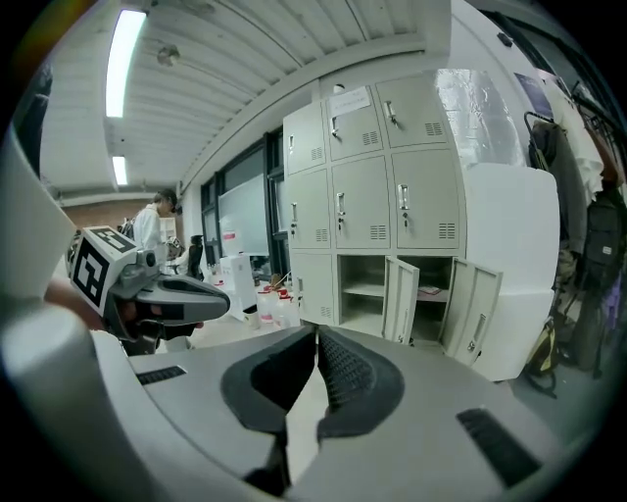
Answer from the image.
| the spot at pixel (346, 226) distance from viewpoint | 74.7 centimeters. |
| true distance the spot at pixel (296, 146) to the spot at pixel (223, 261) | 164.5 centimeters. |
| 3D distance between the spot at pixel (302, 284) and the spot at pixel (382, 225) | 60.0 centimeters. |
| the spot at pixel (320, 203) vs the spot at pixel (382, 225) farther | The spot at pixel (320, 203). |
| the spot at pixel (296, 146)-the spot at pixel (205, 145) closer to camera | The spot at pixel (296, 146). |
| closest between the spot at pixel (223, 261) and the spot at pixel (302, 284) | The spot at pixel (302, 284). |
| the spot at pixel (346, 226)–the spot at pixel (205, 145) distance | 344.4 centimeters. |
